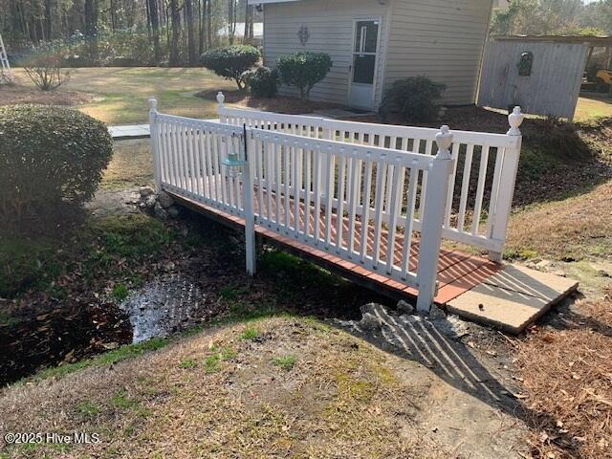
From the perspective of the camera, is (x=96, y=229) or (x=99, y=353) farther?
(x=96, y=229)

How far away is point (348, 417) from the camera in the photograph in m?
2.24

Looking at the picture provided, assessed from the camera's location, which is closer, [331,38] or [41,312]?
[41,312]

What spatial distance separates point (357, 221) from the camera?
4.95m

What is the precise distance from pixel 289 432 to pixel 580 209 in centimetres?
492

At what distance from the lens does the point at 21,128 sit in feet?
15.0

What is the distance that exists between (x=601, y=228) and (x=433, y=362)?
3.16 metres

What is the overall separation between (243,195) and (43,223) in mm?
2176

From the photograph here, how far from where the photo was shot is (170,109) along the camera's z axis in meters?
11.9

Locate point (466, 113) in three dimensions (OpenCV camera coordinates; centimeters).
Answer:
(420, -305, 1241)

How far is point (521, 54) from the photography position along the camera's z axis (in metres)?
12.1

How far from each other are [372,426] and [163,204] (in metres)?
4.35

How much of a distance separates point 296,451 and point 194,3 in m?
33.6

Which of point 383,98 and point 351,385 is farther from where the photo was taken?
point 383,98

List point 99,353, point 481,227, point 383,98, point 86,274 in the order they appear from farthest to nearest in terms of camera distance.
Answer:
point 383,98 > point 481,227 > point 86,274 > point 99,353

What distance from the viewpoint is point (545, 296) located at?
3.31 metres

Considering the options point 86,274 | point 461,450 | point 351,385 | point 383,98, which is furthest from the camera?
point 383,98

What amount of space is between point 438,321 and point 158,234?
135 inches

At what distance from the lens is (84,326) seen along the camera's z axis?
3.99 metres

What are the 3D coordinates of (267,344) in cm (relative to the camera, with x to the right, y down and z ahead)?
(-24, 70, 289)

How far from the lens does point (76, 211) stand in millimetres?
5219

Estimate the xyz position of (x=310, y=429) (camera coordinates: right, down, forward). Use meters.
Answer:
(0.02, 0.91, 2.15)

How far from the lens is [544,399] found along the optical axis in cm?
236
